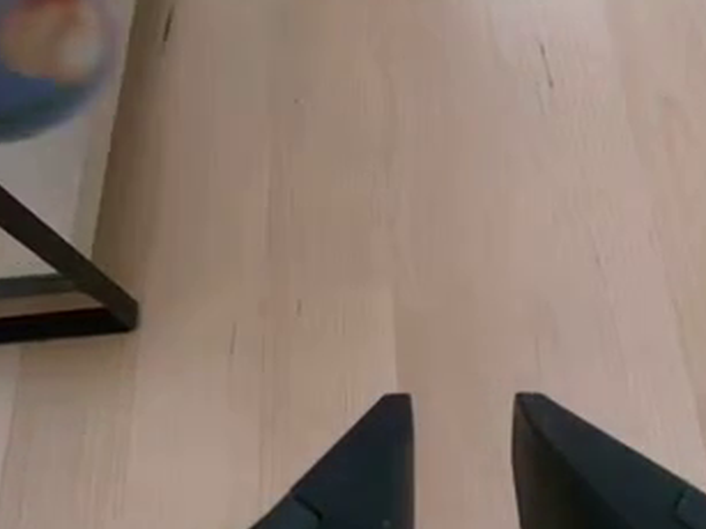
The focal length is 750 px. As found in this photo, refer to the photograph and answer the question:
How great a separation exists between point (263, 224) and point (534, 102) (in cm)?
11.5

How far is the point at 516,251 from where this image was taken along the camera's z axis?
10.33 inches

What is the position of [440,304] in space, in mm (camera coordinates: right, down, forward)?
(31, 14, 260)

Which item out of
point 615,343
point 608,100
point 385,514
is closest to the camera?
point 385,514

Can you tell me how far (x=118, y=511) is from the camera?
0.248 meters

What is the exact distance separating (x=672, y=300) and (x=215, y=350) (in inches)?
6.23

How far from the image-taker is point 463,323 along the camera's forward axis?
0.834 feet

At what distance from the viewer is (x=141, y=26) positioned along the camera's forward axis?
0.357 metres

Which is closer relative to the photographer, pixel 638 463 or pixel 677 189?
pixel 638 463

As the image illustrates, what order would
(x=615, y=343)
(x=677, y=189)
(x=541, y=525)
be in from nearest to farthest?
(x=541, y=525), (x=615, y=343), (x=677, y=189)

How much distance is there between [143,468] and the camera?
25.4 centimetres

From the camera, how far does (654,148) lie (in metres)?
0.271

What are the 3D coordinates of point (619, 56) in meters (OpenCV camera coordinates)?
(0.105, -0.082, 0.294)

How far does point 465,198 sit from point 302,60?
10.1 cm

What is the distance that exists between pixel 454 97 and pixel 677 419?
150 mm

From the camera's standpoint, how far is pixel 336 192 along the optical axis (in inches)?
11.47

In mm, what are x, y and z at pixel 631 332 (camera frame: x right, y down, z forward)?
(91, 22, 240)

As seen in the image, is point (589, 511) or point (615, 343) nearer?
point (589, 511)

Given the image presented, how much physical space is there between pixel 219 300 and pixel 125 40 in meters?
0.110

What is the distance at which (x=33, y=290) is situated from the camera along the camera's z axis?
253 millimetres

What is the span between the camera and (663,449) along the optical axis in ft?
0.721

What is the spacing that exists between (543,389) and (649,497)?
172 millimetres

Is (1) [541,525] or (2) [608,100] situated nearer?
(1) [541,525]
